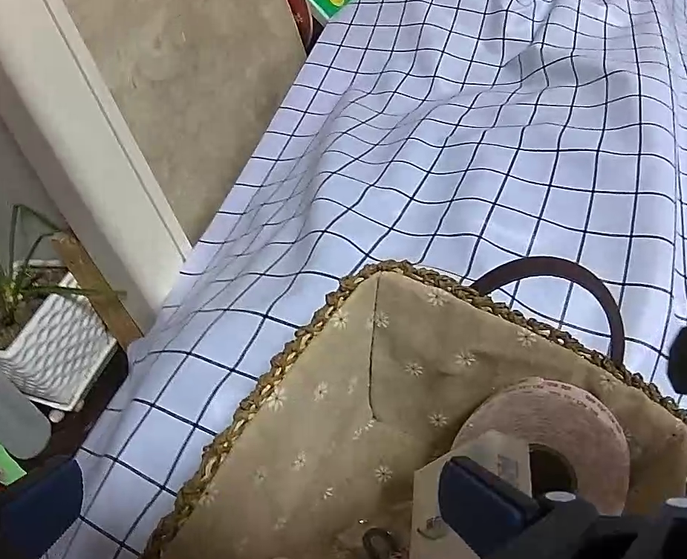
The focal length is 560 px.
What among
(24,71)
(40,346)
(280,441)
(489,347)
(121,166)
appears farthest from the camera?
(40,346)

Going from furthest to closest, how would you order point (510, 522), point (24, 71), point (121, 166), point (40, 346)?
point (40, 346), point (121, 166), point (24, 71), point (510, 522)

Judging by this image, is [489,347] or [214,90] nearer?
[489,347]

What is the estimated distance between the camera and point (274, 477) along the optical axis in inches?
8.38

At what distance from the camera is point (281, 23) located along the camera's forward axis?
630 millimetres

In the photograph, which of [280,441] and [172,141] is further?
[172,141]

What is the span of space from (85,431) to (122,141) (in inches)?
12.62

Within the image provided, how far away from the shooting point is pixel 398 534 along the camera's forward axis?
0.245 meters

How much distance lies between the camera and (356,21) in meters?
0.659

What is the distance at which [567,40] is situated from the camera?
525 millimetres

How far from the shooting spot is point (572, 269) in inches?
8.87

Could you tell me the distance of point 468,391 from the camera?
25.9 centimetres

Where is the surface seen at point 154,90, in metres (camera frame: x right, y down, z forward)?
(-0.167, -0.177, 0.469)

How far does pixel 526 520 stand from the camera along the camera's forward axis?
9.1 cm

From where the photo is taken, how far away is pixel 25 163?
42.5 centimetres

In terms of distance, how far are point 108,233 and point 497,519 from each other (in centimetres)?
42.1

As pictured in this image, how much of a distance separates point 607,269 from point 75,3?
1.451 ft

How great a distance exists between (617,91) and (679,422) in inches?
12.78

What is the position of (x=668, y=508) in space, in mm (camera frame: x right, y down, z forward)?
(61, 39, 82)

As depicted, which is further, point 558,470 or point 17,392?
point 17,392

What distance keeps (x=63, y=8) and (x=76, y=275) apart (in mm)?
272

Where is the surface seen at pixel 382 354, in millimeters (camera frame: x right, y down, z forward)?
(19, 36, 267)

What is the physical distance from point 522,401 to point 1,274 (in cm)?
52.5
